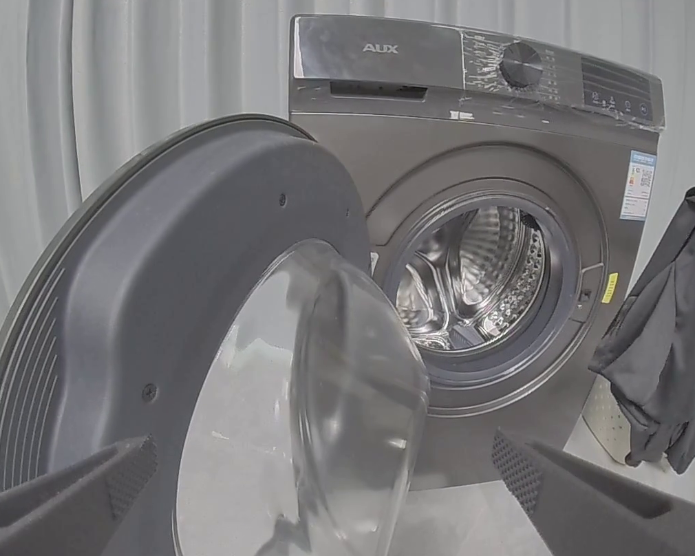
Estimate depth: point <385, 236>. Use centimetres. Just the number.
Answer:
49.4
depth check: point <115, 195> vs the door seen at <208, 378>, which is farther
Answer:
door seen at <208, 378>
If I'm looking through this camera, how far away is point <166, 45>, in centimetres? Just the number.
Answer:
76.0
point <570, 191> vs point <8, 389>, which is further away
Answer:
point <570, 191>
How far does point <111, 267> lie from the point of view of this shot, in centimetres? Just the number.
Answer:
11.5
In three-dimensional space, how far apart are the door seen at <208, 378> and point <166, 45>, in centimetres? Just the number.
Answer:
98.2
